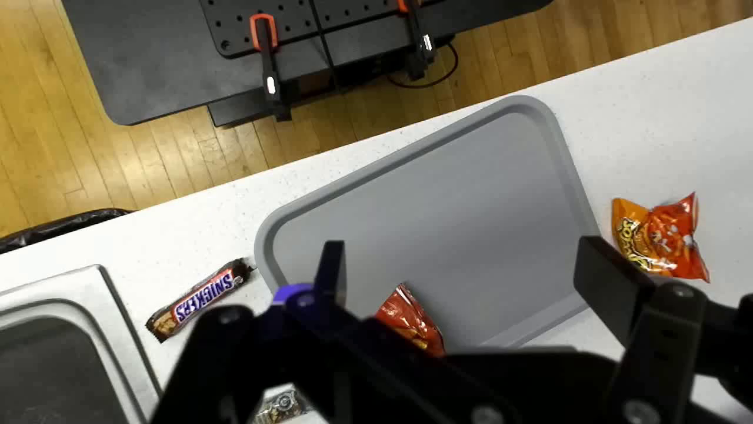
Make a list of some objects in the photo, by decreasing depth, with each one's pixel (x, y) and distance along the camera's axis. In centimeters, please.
- black trash bag: [18, 239], 80.2 cm
- orange snack bag: [659, 239], 56.9 cm
- gray plastic tray: [483, 217], 55.9 cm
- red snack bag: [401, 311], 53.3 cm
- black clamp: [425, 55], 52.7 cm
- black clamp: [263, 32], 50.6 cm
- metal sink: [70, 351], 50.3 cm
- snickers candy bar: [167, 321], 48.9 cm

